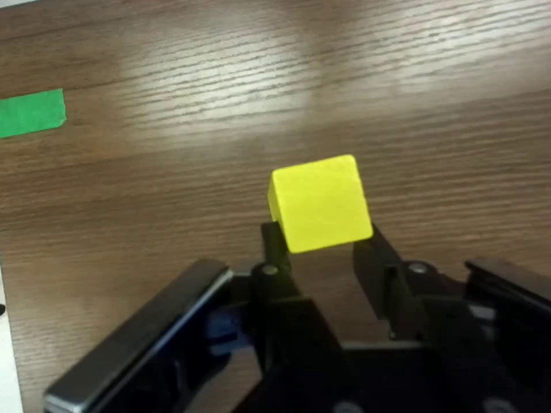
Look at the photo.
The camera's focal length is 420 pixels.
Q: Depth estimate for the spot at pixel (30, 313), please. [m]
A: About 0.267 meters.
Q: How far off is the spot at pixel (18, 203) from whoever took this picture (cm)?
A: About 26.5 centimeters.
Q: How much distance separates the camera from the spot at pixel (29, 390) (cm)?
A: About 26.8 centimeters.
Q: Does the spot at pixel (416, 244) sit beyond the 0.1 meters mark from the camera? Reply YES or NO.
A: YES.
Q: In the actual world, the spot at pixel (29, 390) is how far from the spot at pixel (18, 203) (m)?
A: About 0.123 meters.
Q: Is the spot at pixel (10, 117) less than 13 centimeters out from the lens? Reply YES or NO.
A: NO.
